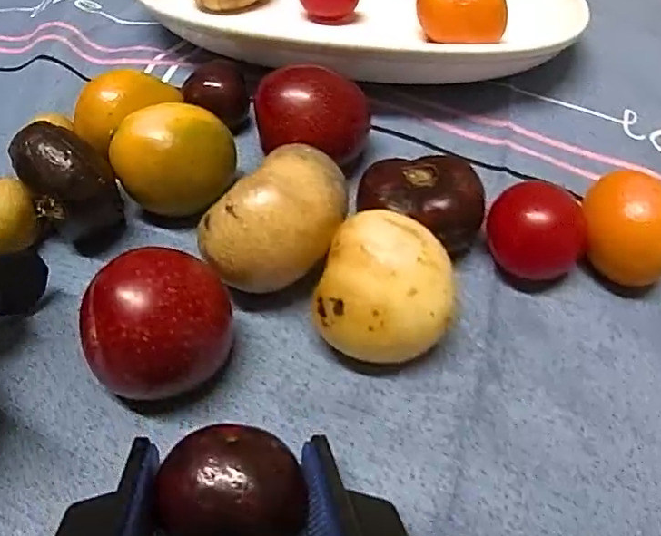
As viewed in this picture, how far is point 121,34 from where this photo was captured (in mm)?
285

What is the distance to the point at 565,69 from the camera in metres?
0.267

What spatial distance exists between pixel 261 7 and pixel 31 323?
0.732 feet

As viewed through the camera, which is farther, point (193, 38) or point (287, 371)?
point (193, 38)

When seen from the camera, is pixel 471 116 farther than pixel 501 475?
Yes

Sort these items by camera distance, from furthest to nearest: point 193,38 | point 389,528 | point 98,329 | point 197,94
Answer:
1. point 193,38
2. point 197,94
3. point 98,329
4. point 389,528

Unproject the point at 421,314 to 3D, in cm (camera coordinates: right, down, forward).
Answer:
(2.2, 1.1, 13.3)

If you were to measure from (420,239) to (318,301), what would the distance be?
3.0cm

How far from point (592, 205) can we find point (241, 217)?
0.112m

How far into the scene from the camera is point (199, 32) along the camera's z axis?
220 millimetres

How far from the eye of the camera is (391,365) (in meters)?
0.149

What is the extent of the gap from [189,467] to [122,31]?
274mm

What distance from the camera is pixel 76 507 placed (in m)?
0.084

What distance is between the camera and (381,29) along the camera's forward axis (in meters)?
0.275

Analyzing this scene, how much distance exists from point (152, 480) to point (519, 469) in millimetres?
89

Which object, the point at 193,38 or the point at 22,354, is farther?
the point at 193,38

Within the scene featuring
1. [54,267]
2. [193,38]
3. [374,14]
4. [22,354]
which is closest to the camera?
[22,354]

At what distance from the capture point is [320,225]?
144 millimetres

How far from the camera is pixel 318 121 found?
18.0 cm

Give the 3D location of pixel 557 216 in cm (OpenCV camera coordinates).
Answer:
(6.9, -1.6, 15.9)

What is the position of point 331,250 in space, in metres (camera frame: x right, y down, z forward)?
(0.000, -0.004, 0.142)

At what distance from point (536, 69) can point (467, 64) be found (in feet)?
0.256

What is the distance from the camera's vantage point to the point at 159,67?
0.252m
